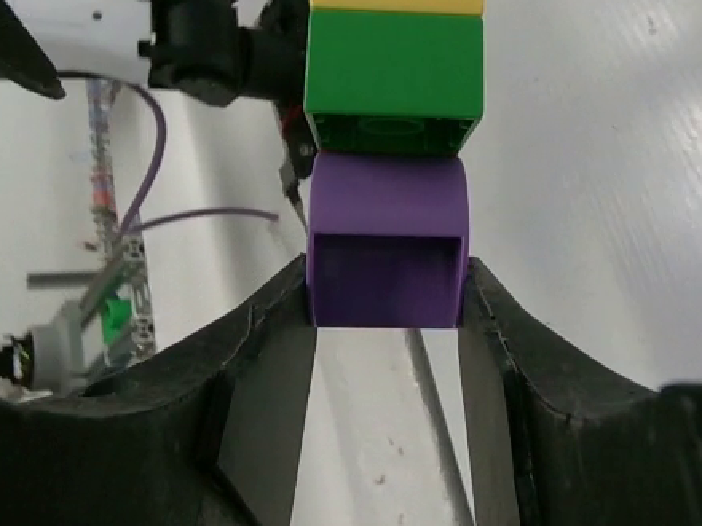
Can the hand, opened 18 mm, get around the green brick at (391, 78)? Reply YES or NO.
=> NO
